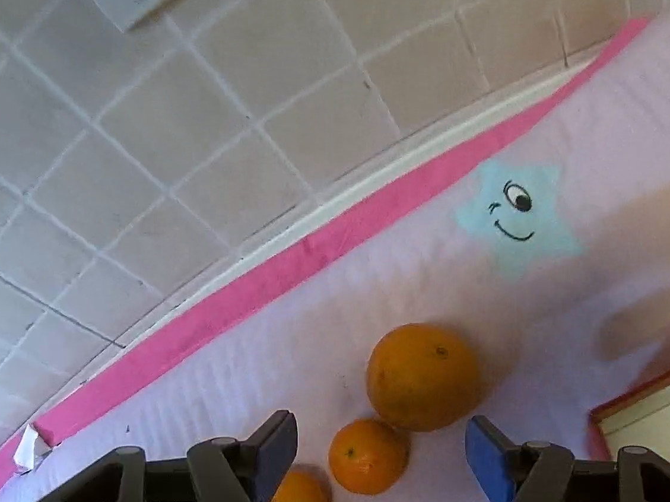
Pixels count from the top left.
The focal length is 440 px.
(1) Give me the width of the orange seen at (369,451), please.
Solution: About 4.0 cm across.
